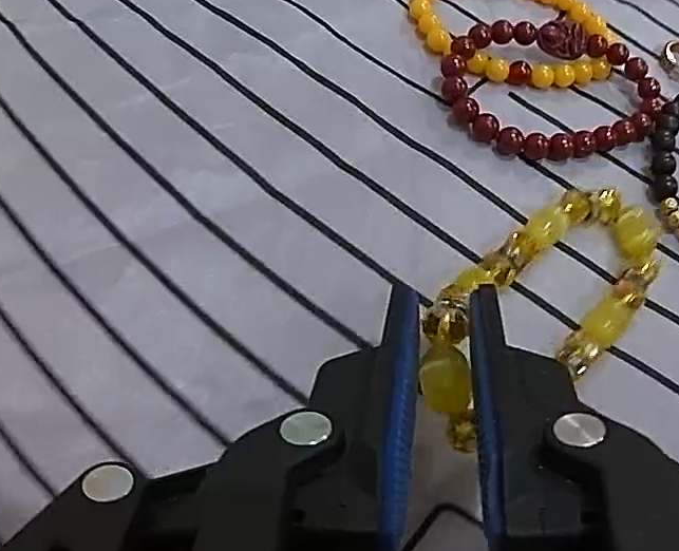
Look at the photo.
1. From where this photo was taken, how far away is pixel (349, 295)? No need to be exact.
16 centimetres
2. From pixel (40, 232), how far is pixel (253, 145)? No need to be exact.
6 centimetres
3. From this vantage point, how far off is pixel (432, 374)? No need to be exact.
12 centimetres
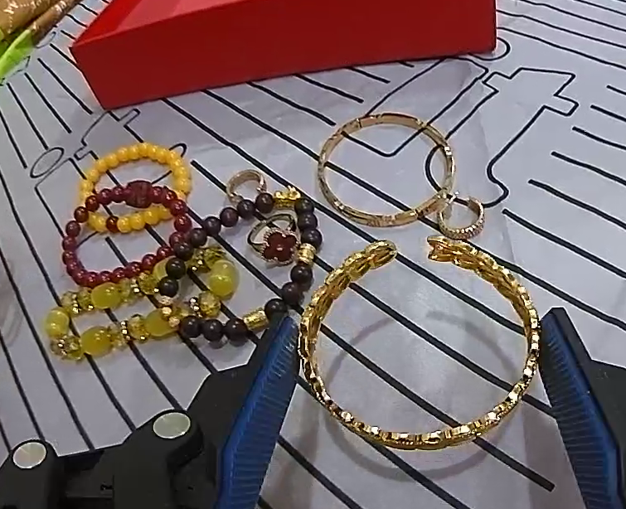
4. From where this photo was taken, how far away is pixel (605, 295)? No need to be exact.
15 centimetres
5. From pixel (182, 70), how far is pixel (431, 361)? No need to be exact.
21 centimetres
6. From this vantage point, how far off is pixel (244, 495)? No need to be exact.
8 centimetres
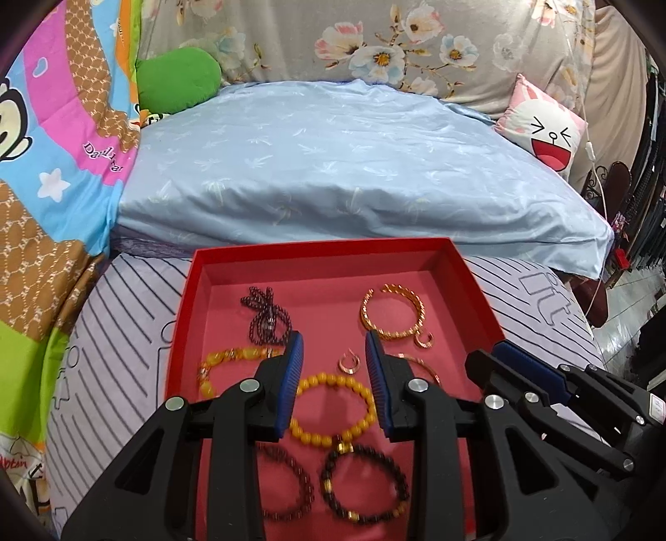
7. From where this photo was taken, how far away is pixel (168, 183)? No need to be exact.
29 centimetres
8. From pixel (372, 465), how far is pixel (144, 333)? No need to be exact.
23 centimetres
9. From this vantage point, how far off is pixel (401, 115)? No need to be exact.
62 centimetres
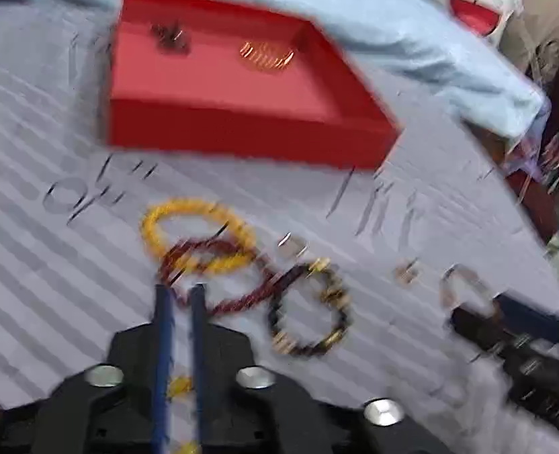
10. From where this photo was taken, how far away is pixel (180, 109)? No need to be exact.
27 centimetres
11. From pixel (180, 109), how far is pixel (231, 421)? No need to be exact.
23 centimetres
12. From this vantage point, how far off is pixel (275, 246)? No need to be exact.
28 centimetres
